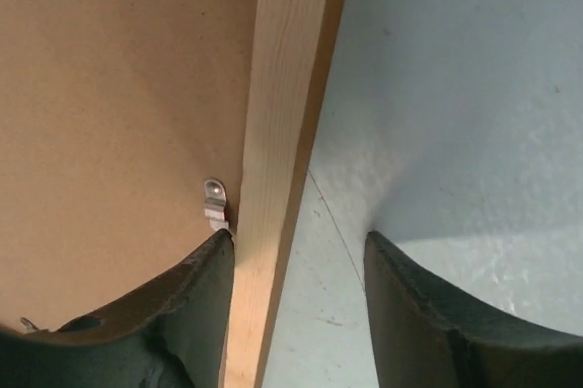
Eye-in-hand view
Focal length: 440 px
* **the metal clip at pixel [216, 201] left or right of hand:** left
* **fingertips to the metal clip at pixel [216, 201] along approach axis (centimeters):** 1.5
